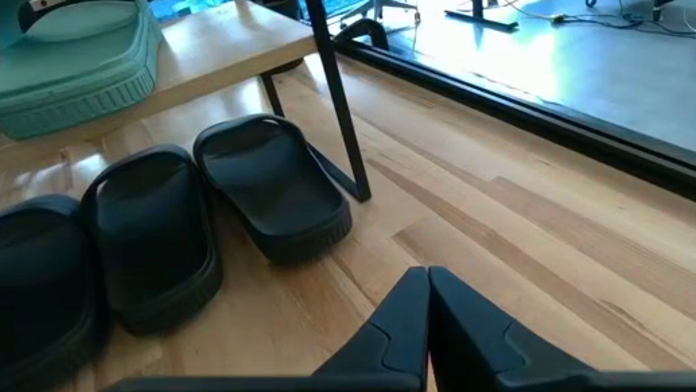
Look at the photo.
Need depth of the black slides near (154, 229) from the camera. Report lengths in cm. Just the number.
36.7
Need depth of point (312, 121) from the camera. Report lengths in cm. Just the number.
52.7
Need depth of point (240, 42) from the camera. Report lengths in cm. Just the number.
32.8
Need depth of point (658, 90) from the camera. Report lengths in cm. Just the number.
201.3
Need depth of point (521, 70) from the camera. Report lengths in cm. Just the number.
249.8
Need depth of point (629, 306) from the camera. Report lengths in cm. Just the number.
24.0
